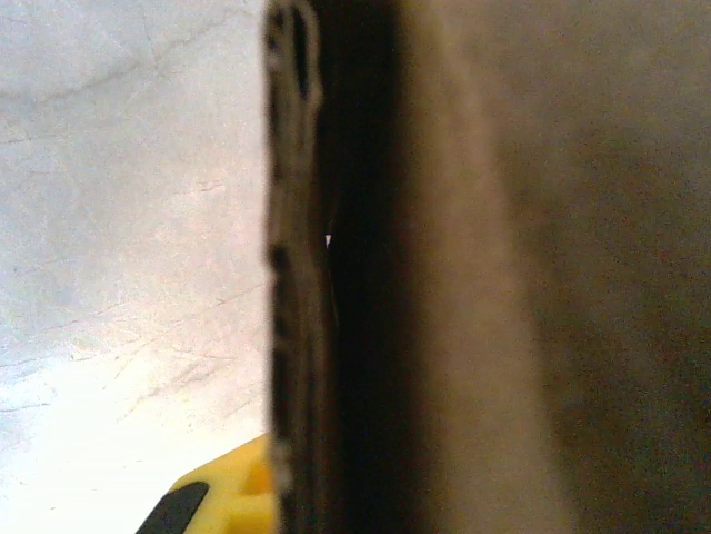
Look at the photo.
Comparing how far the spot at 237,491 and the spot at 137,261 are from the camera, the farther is the spot at 137,261.
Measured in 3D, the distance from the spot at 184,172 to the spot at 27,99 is eight centimetres.
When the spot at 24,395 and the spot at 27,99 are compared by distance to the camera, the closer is the spot at 27,99.
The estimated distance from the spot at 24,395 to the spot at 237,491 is twenty-one centimetres.
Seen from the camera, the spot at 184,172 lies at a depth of twenty-five centimetres.
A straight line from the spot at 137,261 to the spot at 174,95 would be nine centimetres long.
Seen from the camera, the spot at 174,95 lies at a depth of twenty-three centimetres.
